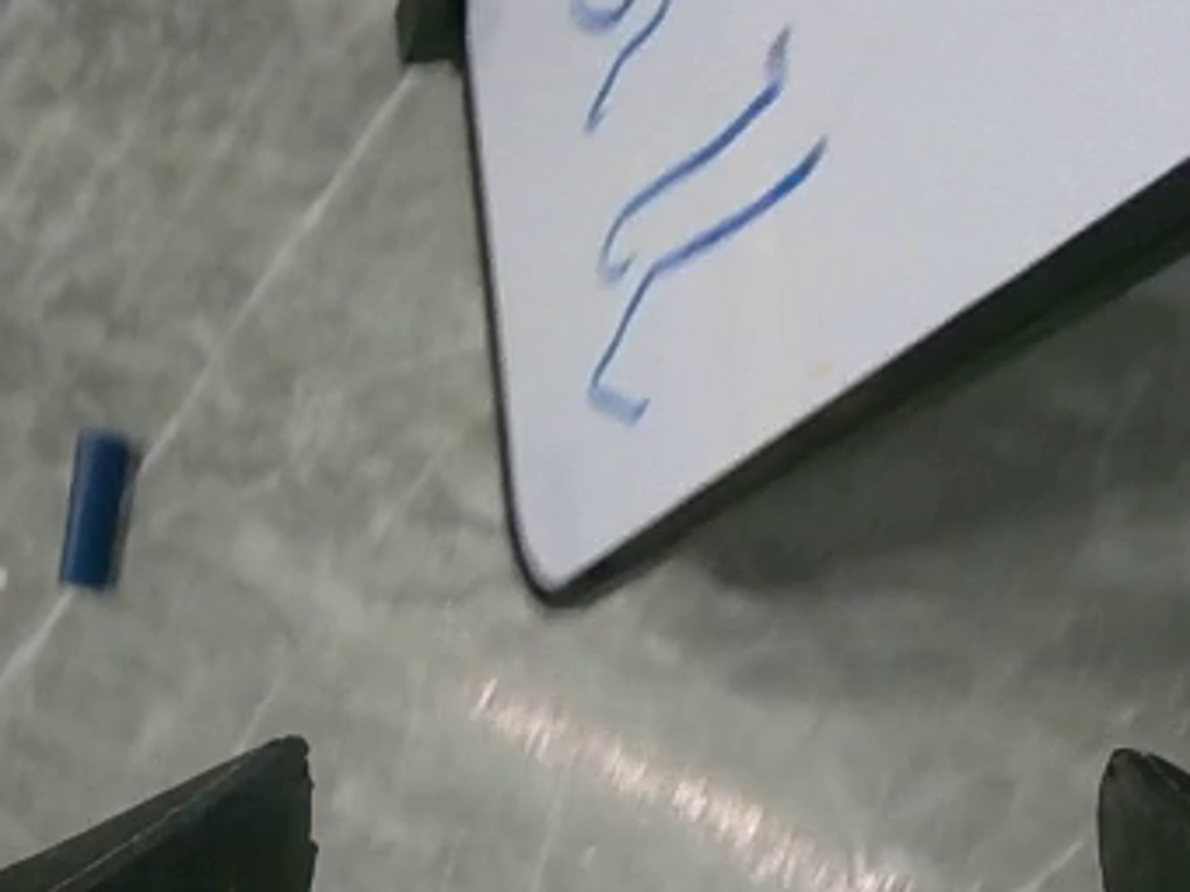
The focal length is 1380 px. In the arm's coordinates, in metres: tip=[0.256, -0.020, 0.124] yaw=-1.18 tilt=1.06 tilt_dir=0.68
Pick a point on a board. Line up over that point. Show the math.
Board: at (855, 78)
Going straight down, the gripper lands at: (1009, 779)
Error right in the image ≈ 0.016 m, after correcting for the viewing angle (in raw pixels, the point is left of the landing spot)
Error up in the image ≈ 0.080 m
Image right, in the arm's axes = (cos(yaw), sin(yaw)) = (cos(-1.18), sin(-1.18)) = (0.381, -0.925)
Image up, in the arm's axes = (-sin(yaw), cos(yaw)) = (0.925, 0.381)
Move = error right · image right + error up · image up = 0.016 · (0.381, -0.925) + 0.080 · (0.925, 0.381) = (0.080, 0.016) m
Target = tip + move = (0.256, -0.020) + (0.080, 0.016) = (0.336, -0.004) m
Length of the move = √(0.080² + 0.016²) = 0.082 m
Lined up before the move (within 0.02 m)? 0.082 ≥ 0.02, so no
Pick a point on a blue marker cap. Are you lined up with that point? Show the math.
Blue marker cap: at (103, 456)
Going straight down, the gripper lands at: (1009, 779)
Error right in the image ≈ -0.238 m
Error up in the image ≈ 0.082 m
Image right, in the arm's axes = (cos(yaw), sin(yaw)) = (cos(-1.18), sin(-1.18)) = (0.381, -0.925)
Image up, in the arm's axes = (-sin(yaw), cos(yaw)) = (0.925, 0.381)
Move = error right · image right + error up · image up = -0.238 · (0.381, -0.925) + 0.082 · (0.925, 0.381) = (-0.015, 0.251) m
Target = tip + move = (0.256, -0.020) + (-0.015, 0.251) = (0.241, 0.231) m
Length of the move = √((-0.015)² + 0.251²) = 0.251 m
Lined up (within 0.02 m)? 0.251 ≥ 0.02, so no
